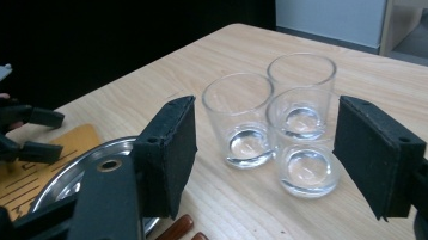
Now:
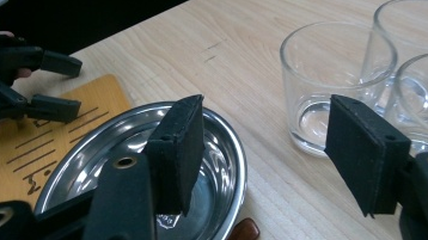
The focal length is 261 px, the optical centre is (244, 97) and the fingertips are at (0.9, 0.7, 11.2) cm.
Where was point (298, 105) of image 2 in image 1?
[227, 134]
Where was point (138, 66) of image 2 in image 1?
[111, 115]
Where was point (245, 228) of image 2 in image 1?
[182, 221]
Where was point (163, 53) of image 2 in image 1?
[132, 103]
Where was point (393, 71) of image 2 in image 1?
[269, 101]
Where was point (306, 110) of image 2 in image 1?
[234, 137]
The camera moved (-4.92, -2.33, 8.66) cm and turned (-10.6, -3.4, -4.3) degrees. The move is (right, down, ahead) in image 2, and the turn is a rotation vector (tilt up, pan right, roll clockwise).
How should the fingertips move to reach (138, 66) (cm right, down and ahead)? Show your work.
In image 1: (111, 115)
Lens distortion: small
Without the rotation = (111, 115) rotated by (10.6, 3.4, 4.3) degrees = (130, 57)
Parallax in y = 57 - 66 = -9 px, too small to triangulate
Depth ≈ 33.2 cm
Right of the camera ≈ -13.6 cm
Down from the camera ≈ -4.1 cm
From the fingertips = (right, down, depth) - fingertips = (-13.6, -4.1, 33.2) - (0.9, 0.7, 11.2) = (-14.5, -4.8, 22.0) cm
Between the fingers? no
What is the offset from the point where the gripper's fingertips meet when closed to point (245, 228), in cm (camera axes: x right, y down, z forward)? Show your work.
In image 1: (182, 221)
Lens distortion: small
Without the rotation = (182, 221) rotated by (10.6, 3.4, 4.3) degrees = (195, 161)
Parallax in y = 161 - 228 = -67 px
Pixels from centre = 161 - 97 = 64 px
Depth = (focal length * move down - pixels from centre * move ahead) / parallax = (261 * (-2.33) - 64 * 8.66) / (-67) = (-608.13 - 554.24) / (-67) = -1162.37 / (-67) = 17.3 cm
Right of the camera = (x - centre x) * depth / focal length = (245 - 244) * 17.3 / 261 = 0.1 cm
Down from the camera = (y - centre y) * depth / focal length = (228 - 97) * 17.3 / 261 = 8.7 cm
From the fingertips = (right, down, depth) - fingertips = (0.1, 8.7, 17.3) - (0.9, 0.7, 11.2) = (-0.8, 8.0, 6.1) cm
Between the fingers? no
